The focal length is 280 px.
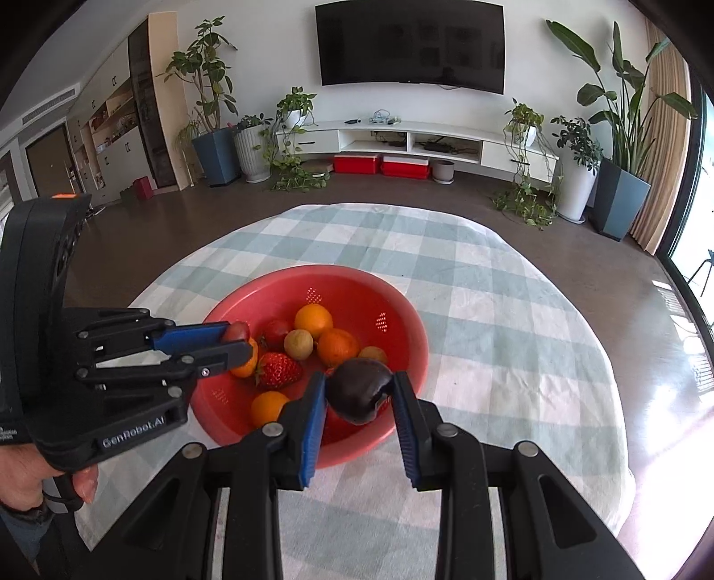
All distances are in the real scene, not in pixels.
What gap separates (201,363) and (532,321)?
327 millimetres

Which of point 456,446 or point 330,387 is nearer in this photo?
point 456,446

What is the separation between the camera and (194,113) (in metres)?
1.855

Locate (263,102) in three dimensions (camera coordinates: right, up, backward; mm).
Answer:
(-812, 1793, -1762)

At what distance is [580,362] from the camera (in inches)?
9.05

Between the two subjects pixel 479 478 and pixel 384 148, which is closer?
pixel 479 478

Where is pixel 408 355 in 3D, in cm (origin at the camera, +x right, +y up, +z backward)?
(3.7, -3.3, -19.7)

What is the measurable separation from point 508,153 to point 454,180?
0.534 meters

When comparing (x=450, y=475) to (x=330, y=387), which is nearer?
(x=450, y=475)

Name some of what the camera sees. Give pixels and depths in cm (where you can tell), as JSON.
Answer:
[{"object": "round table", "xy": [491, 321], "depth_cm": 28.1}, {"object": "red colander bowl", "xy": [401, 308], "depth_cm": 22.8}, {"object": "dark brown-purple fruit", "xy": [359, 391], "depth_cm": 10.8}, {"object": "low white TV shelf", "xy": [401, 138]}]

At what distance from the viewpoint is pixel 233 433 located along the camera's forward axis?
0.153 meters

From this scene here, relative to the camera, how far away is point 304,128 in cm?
168.3

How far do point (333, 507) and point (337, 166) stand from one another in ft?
7.180

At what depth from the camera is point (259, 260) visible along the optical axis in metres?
0.383

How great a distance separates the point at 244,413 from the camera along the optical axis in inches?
7.95

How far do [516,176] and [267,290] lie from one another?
184.4 cm

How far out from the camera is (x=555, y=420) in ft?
0.630

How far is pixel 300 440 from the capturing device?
0.250 ft
